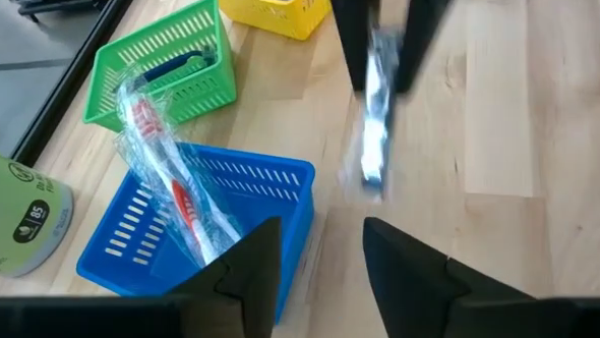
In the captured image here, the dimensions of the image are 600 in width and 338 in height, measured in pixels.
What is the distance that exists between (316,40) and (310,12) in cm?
2.8

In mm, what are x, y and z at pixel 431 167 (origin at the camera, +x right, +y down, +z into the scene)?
(96, -1, 242)

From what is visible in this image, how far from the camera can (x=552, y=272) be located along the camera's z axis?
19.0cm

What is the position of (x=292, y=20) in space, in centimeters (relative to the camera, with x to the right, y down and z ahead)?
(-0.8, -14.3, 32.2)

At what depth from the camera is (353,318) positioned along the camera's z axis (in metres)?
0.210

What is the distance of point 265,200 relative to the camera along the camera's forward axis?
0.886 ft

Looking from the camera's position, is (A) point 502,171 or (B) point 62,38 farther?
(B) point 62,38

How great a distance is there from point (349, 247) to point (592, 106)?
0.632 feet

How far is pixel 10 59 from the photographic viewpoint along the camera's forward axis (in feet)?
8.970

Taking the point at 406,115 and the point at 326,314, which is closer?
the point at 326,314

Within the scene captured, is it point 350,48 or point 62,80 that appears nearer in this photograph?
point 350,48

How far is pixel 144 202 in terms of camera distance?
26.5cm

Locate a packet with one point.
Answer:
(373, 134)

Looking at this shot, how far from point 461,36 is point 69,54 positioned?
2957 mm

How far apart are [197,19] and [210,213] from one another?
23.6cm

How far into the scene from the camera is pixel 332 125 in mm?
288

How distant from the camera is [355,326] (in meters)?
0.208

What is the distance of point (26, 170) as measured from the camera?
31.2cm

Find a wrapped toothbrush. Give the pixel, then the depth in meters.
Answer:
(175, 189), 0.221 meters
